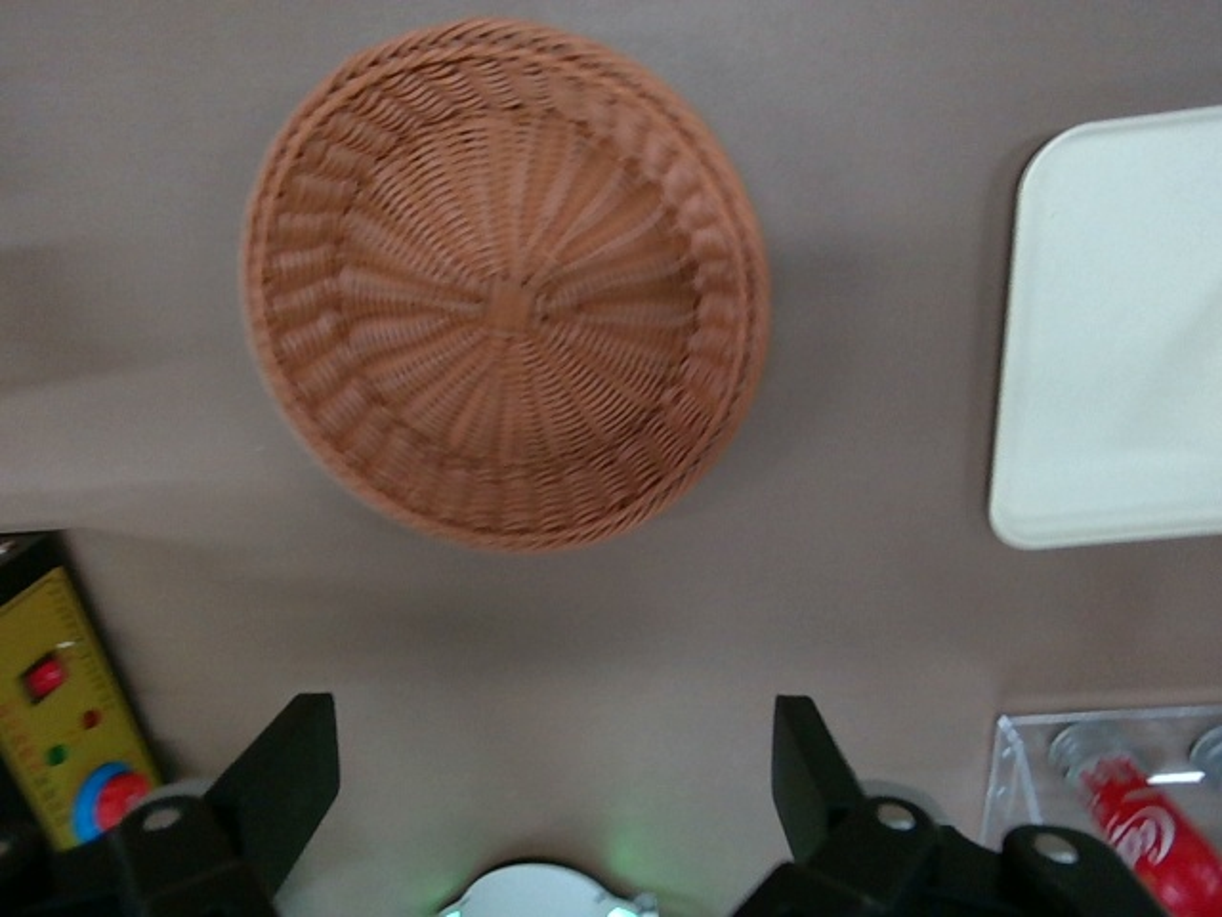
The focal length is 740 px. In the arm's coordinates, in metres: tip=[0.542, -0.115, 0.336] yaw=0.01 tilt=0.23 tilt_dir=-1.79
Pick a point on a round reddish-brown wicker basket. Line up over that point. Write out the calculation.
Round reddish-brown wicker basket: pixel (506, 272)
Going straight down, the gripper lands at: (619, 355)
Offset right in the picture: about -0.066 m
Offset up in the picture: about 0.052 m
Picture right, in the arm's axes = (cos(yaw), sin(yaw)) = (cos(0.01), sin(0.01)) = (1.000, 0.010)
Picture up, in the arm's axes = (-sin(yaw), cos(yaw)) = (-0.010, 1.000)
Move = offset right * picture right + offset up * picture up = -0.066 * (1.000, 0.010) + 0.052 * (-0.010, 1.000) = (-0.067, 0.051) m
Target = tip + move = (0.542, -0.115) + (-0.067, 0.051) = (0.475, -0.064) m
Length of the move = sqrt((-0.067)^2 + 0.051^2) = 0.084 m
Lined up before moving (within 0.02 m)? 0.084 >= 0.02, so no
